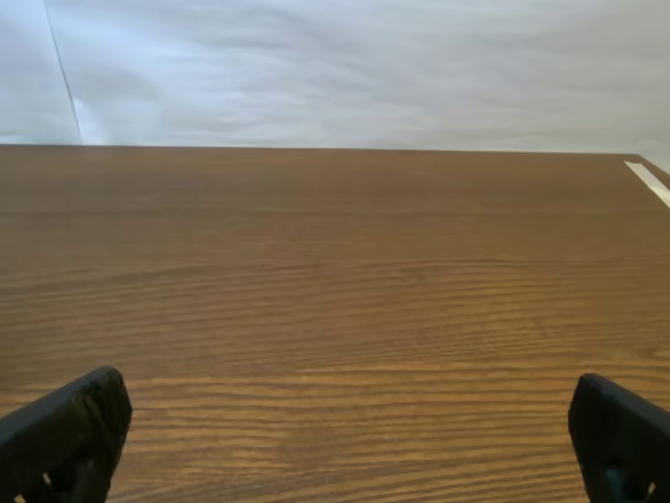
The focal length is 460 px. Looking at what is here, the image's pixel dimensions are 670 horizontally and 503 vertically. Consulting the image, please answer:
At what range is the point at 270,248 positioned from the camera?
42.9cm

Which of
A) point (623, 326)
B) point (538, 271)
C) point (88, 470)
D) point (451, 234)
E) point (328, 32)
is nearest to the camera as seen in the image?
point (88, 470)

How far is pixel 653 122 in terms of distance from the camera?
63.1 cm

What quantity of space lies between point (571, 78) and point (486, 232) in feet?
0.94

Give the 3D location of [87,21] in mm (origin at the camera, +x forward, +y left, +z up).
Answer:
(514, 274, 255)

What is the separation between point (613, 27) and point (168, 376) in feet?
2.08

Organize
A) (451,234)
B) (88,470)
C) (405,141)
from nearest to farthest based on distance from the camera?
(88,470) < (451,234) < (405,141)

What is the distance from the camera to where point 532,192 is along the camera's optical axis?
0.55 metres

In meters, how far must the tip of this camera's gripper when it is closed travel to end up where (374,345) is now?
0.24

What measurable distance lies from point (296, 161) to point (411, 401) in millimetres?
371

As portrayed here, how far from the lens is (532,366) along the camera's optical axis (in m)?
0.32

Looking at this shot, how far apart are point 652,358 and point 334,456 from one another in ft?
0.84

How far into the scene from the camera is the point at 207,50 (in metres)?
0.54

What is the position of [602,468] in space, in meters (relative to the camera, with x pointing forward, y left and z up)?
(0.084, -0.051, -0.042)

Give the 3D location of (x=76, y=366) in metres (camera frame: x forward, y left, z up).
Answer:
(0.307, 0.172, -0.077)

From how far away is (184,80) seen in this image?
1.825 ft

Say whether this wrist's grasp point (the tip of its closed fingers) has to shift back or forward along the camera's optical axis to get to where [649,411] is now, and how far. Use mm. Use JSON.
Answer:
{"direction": "back", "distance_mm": 23}

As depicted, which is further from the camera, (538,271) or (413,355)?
(538,271)

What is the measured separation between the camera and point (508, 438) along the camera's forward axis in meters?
0.28

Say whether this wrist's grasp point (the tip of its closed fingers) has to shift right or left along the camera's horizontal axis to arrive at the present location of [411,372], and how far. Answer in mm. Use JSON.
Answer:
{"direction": "right", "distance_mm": 49}

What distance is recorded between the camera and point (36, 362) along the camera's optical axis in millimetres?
309

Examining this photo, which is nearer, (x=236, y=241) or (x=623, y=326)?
(x=623, y=326)

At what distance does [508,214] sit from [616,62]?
27.9 cm

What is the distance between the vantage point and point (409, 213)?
49.3 centimetres

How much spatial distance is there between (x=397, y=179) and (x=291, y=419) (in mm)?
349

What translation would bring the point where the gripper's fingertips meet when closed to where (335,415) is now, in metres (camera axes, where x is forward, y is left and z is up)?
(0.187, 0.003, -0.073)

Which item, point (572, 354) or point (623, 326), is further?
point (623, 326)
